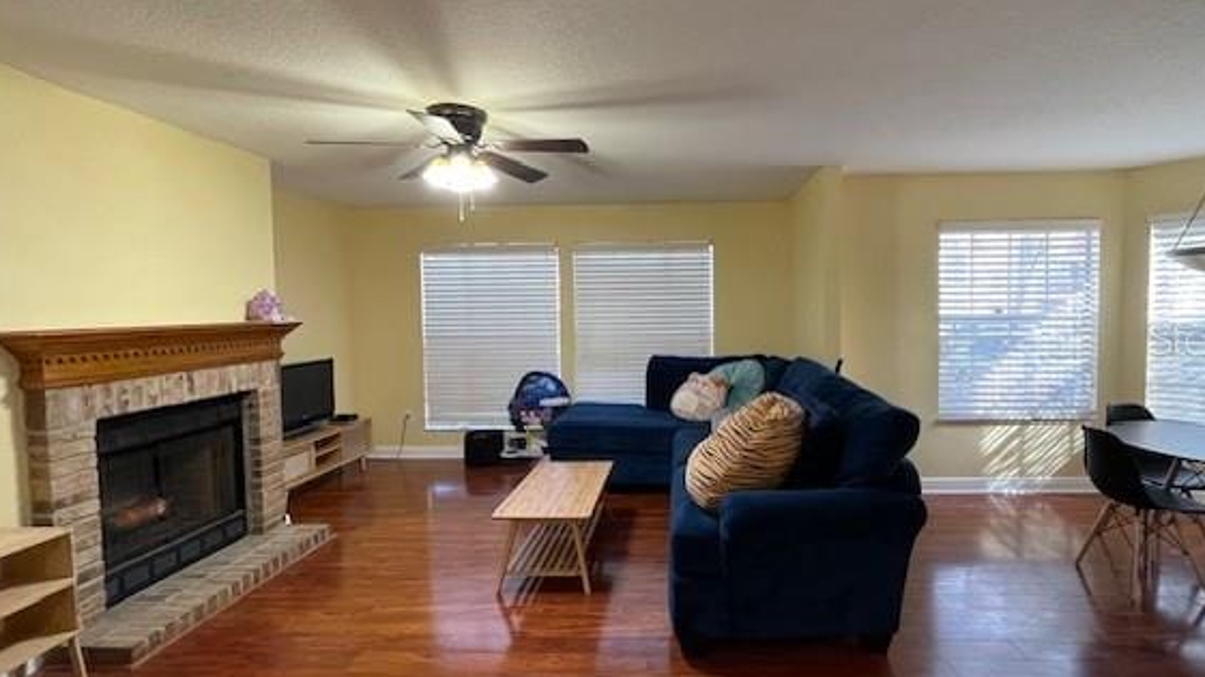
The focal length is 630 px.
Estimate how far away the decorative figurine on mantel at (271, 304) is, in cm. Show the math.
Endpoints: (244, 318), (292, 318)
Real size ≈ 29.9 cm
Size in the image = 292 - 244 = 48 px
Distance = focal length · real size / size in the image = 630 · 29.9 / 48 = 392.4 cm
